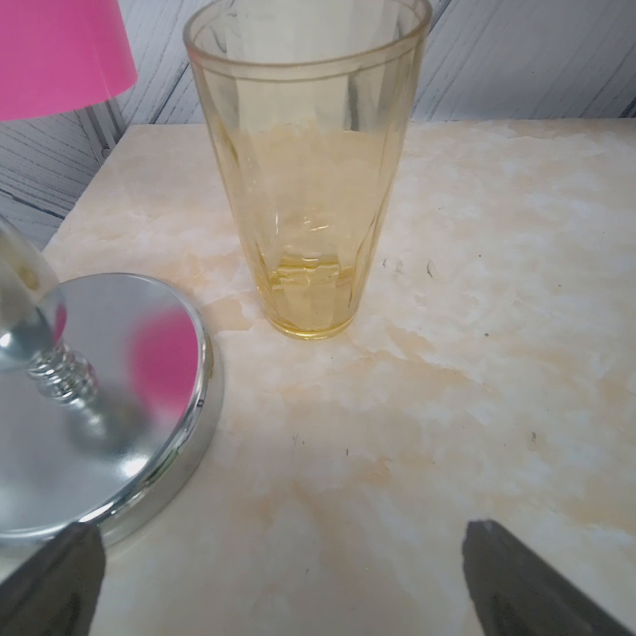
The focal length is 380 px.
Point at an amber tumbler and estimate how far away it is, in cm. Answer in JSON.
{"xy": [311, 110], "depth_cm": 11.7}
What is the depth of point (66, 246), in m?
0.277
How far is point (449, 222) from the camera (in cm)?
26.0
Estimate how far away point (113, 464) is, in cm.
15.7
